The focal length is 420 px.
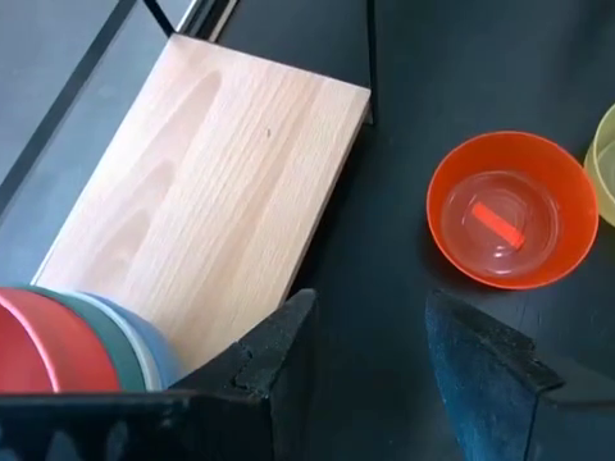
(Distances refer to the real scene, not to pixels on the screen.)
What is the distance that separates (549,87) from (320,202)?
22.8 centimetres

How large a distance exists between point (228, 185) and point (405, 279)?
0.162m

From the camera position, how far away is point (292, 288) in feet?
1.160

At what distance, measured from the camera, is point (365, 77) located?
0.387 meters

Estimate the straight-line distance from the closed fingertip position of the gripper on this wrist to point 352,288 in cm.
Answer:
23.7

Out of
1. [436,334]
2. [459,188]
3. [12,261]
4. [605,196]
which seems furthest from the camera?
[12,261]

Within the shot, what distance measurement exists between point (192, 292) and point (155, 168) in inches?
4.35

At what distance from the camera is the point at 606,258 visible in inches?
11.99

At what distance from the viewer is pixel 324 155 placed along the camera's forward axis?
326 millimetres

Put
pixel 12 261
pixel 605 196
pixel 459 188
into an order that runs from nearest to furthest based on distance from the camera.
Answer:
1. pixel 605 196
2. pixel 459 188
3. pixel 12 261

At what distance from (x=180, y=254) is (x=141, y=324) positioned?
82mm

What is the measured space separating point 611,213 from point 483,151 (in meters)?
0.102

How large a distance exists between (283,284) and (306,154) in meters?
0.104

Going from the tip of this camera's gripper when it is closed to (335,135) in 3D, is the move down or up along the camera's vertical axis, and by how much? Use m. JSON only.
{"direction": "up", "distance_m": 0.095}

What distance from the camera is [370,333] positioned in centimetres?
33.1

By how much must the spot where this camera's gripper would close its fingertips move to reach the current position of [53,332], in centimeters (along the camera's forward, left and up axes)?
(8.0, 12.9, -2.5)

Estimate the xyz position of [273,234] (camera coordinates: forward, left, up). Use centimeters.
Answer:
(32.0, 2.5, -0.3)

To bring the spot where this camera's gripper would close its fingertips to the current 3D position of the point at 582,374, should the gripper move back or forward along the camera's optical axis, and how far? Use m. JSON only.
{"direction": "back", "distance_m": 0.048}

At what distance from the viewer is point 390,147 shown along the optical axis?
0.365 m

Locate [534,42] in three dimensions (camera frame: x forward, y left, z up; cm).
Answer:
(36.0, -20.5, 17.0)

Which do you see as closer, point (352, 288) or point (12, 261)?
point (352, 288)

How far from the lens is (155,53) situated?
4.959 ft

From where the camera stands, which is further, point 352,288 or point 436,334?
point 352,288

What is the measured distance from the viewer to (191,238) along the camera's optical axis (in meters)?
0.332

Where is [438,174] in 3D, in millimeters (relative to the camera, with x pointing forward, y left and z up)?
(307, -99, 42)

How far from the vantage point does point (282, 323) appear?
0.273 ft

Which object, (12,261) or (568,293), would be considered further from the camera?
(12,261)
